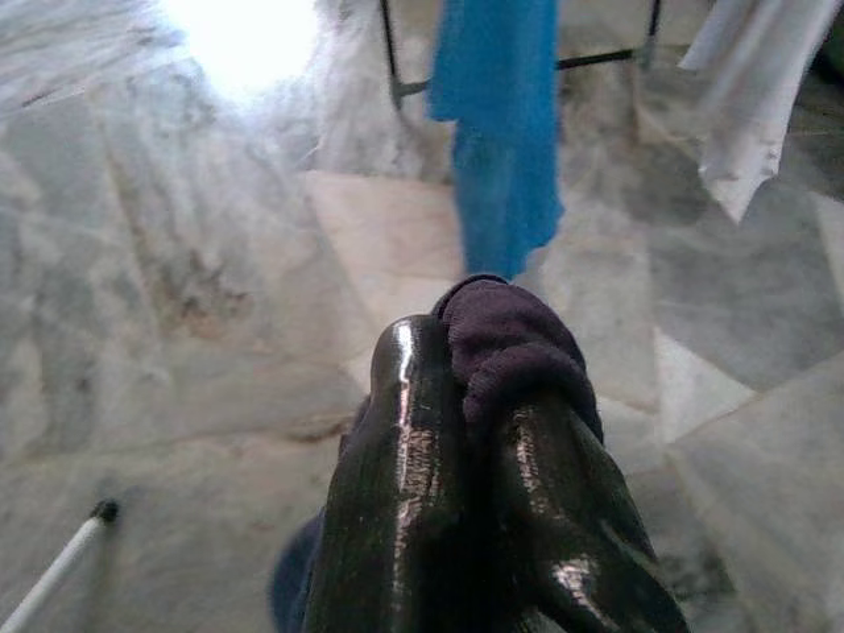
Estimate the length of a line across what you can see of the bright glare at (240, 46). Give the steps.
Real size ≈ 27.4 cm
Endpoints: (189, 46), (313, 46)
Apparent size = 313 - 189 = 124 px
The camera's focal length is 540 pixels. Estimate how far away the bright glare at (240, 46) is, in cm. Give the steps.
Distance = focal length * real size / apparent size = 540 * 27.4 / 124 = 119.3 cm
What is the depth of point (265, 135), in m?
1.032
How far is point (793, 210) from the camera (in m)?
0.945
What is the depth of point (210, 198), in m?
0.951
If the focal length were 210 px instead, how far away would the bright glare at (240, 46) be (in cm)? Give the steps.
Distance = focal length * real size / apparent size = 210 * 27.4 / 124 = 46.4 cm
